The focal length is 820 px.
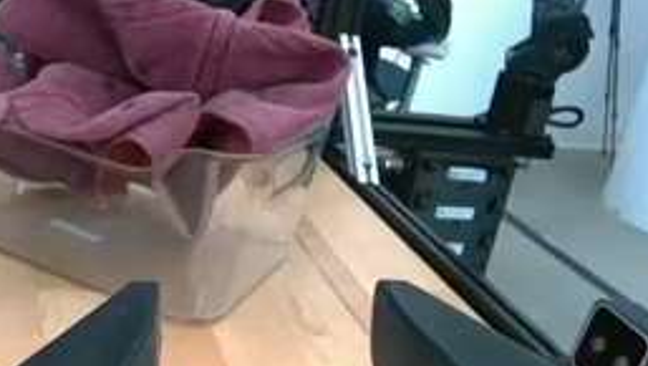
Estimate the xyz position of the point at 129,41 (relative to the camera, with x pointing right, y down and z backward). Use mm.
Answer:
(-112, -81, -455)

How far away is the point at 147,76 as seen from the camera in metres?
0.464

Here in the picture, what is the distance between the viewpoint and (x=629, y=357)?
46.5cm

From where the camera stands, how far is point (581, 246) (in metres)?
3.193

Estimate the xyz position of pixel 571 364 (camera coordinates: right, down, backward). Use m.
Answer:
(0.146, 0.110, -0.523)

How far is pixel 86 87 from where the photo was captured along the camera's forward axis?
46.8cm

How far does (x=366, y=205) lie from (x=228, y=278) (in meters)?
0.243

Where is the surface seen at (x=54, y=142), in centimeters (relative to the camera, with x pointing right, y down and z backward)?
(-14.5, -2.2, -42.2)

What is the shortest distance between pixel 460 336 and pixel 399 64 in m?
0.848

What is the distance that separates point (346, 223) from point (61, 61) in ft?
0.906

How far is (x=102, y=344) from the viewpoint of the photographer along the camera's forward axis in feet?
0.261

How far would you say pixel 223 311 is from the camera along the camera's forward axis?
1.596ft

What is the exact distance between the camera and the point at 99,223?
18.65 inches

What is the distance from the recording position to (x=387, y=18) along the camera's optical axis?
2.793ft

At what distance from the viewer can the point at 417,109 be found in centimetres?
97.4

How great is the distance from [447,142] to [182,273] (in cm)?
48.8

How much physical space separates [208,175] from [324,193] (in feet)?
0.957

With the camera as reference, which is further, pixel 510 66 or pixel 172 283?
pixel 510 66

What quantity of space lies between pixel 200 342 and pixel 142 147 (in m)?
0.119
